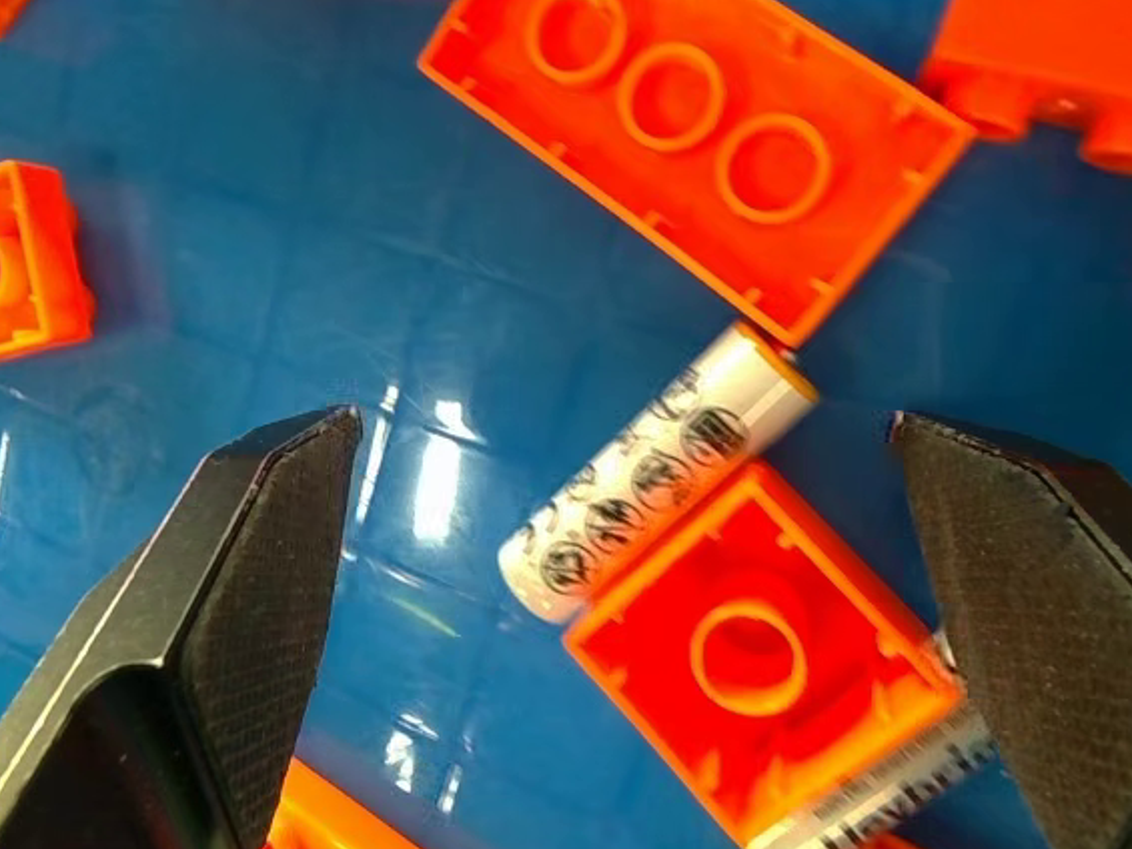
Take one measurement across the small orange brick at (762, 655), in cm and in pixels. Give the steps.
Real size: about 3.6 cm
Edge pixels: (660, 539), (863, 769)
Apparent size = sqrt((863 - 660)^2 + (769 - 539)^2) = 307 px
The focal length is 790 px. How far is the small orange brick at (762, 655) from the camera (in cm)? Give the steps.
Depth = focal length * real size / apparent size = 790 * 3.6 / 307 = 9.3 cm
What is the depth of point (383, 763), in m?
0.132
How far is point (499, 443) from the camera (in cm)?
12.3
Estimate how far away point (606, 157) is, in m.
0.103
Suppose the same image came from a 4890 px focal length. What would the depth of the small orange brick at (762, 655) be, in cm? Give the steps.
Depth = focal length * real size / apparent size = 4890 * 3.6 / 307 = 57.3 cm
